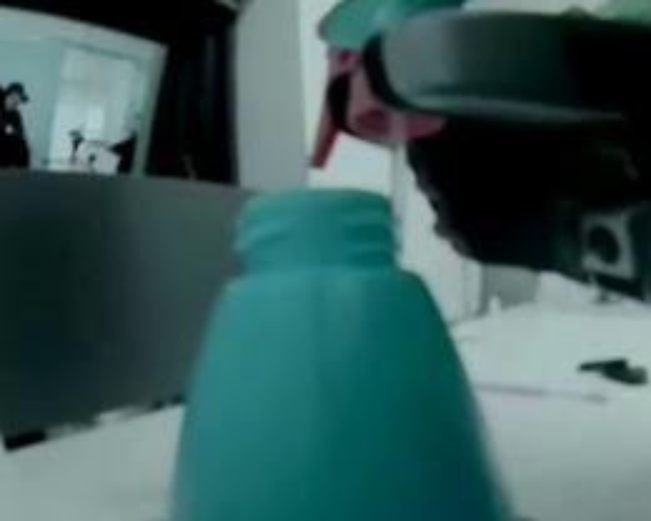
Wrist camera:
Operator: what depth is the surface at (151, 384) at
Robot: approximately 360 mm
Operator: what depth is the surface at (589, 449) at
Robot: approximately 216 mm
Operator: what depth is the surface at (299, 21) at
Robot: approximately 858 mm
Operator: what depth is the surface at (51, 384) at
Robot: approximately 290 mm
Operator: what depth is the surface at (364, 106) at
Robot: approximately 118 mm
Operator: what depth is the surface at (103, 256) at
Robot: approximately 341 mm
